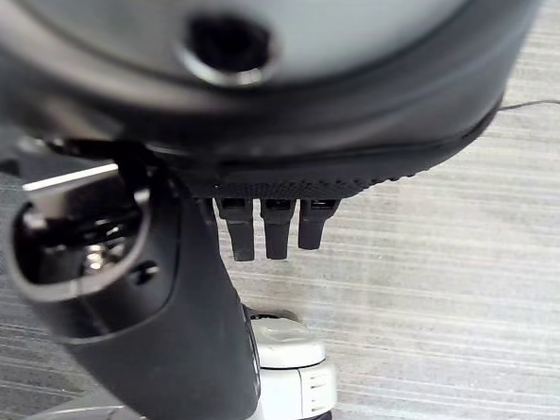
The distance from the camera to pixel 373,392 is 53 centimeters.
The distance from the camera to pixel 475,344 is 54 centimeters.
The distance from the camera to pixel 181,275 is 6 centimeters.
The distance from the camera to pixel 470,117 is 7 centimeters.
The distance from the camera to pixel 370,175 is 8 centimeters.
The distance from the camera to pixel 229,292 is 8 centimeters.
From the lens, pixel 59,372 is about 58 centimeters away.
